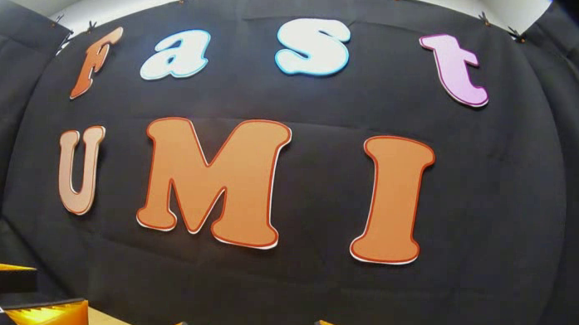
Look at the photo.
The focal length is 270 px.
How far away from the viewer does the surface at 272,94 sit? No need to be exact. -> 60 centimeters.
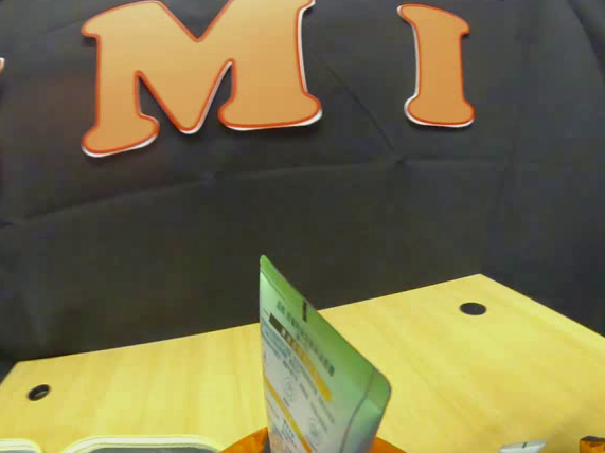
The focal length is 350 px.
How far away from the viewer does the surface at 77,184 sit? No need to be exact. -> 48 centimeters.
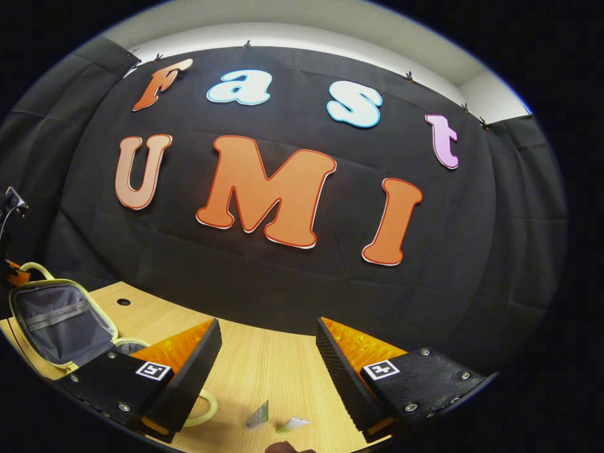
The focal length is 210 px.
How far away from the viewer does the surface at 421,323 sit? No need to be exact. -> 63 centimeters.
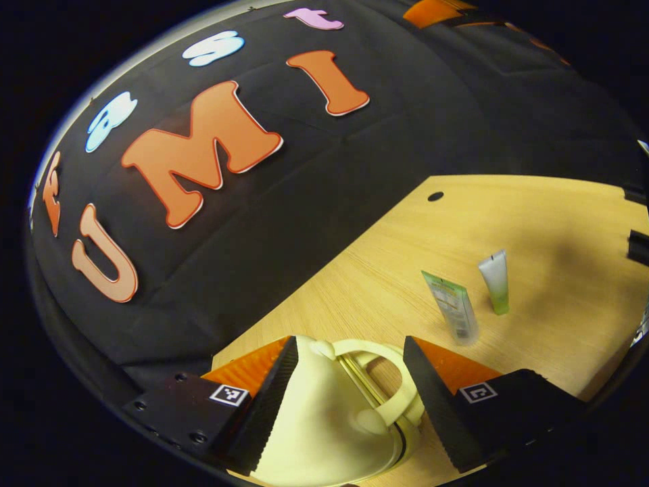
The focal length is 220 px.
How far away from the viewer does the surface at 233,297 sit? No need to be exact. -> 61 centimeters.
